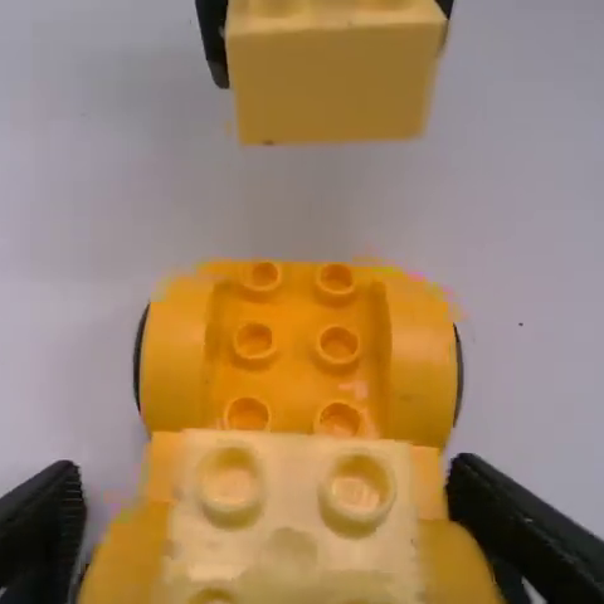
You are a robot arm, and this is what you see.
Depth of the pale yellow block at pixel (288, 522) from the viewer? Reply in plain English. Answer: The depth is 6.2 cm.
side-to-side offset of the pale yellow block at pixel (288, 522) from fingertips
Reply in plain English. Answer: Just about 0.3 cm right.
